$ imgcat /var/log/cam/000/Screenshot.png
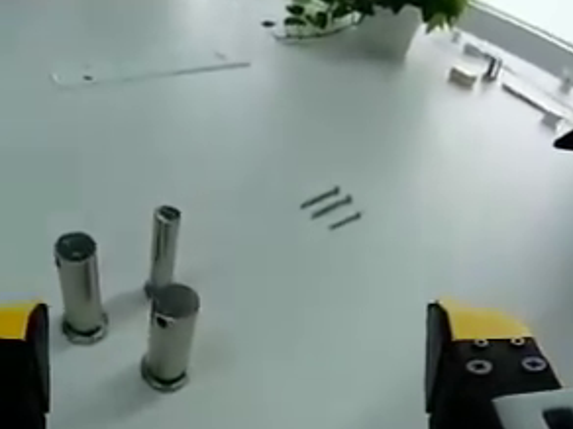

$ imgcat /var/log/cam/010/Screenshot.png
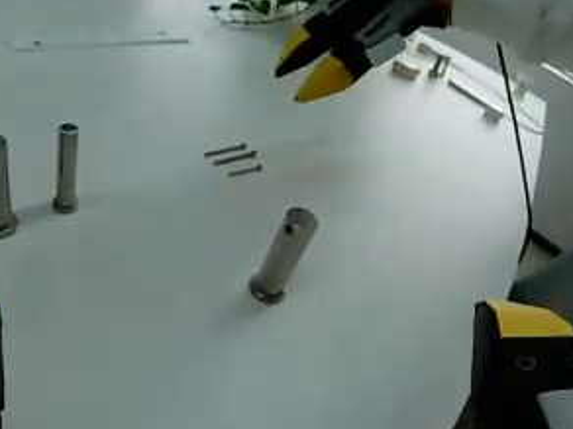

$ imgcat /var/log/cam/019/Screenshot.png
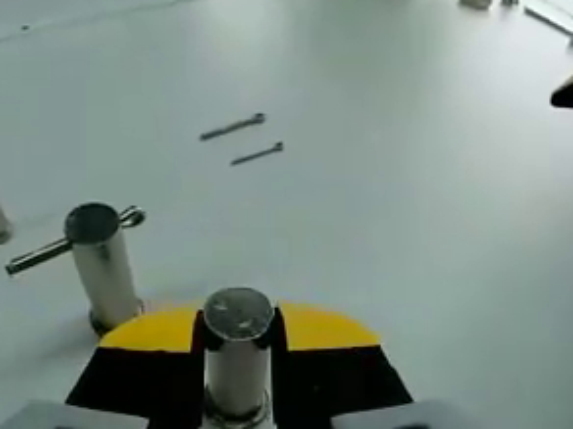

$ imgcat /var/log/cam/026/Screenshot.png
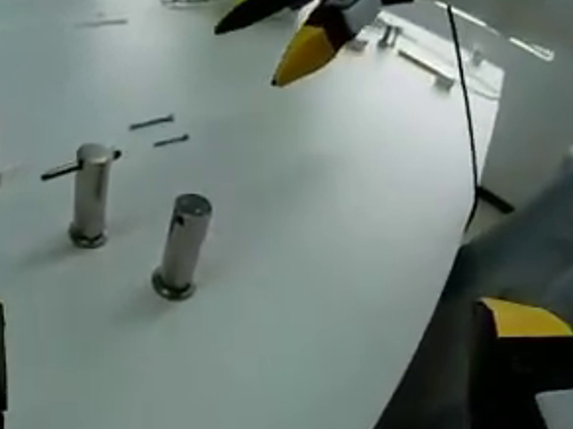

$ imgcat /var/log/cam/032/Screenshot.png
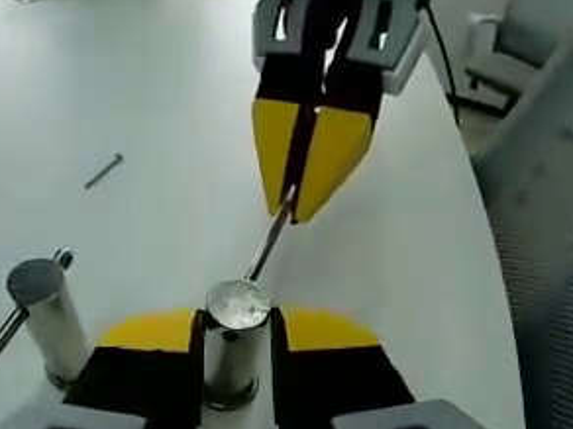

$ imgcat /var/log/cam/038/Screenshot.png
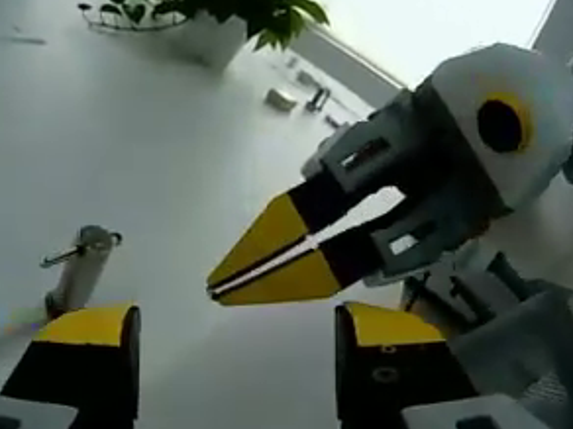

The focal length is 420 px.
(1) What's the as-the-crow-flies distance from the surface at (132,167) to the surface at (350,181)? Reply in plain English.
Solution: It comes to 10.6 inches.
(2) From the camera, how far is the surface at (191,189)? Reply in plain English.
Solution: Estimated at 16.4 inches.
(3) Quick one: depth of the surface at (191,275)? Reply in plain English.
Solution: Looks like 12.5 inches.
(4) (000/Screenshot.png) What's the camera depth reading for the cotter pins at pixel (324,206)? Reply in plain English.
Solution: Roughly 14.0 inches.
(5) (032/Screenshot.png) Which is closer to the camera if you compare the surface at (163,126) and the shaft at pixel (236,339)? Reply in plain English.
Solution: The closer one is the shaft at pixel (236,339).
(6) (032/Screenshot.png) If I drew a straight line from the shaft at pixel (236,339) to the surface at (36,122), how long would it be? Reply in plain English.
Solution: Approximately 10.2 inches.
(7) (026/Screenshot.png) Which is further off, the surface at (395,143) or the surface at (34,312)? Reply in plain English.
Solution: My answer is the surface at (395,143).
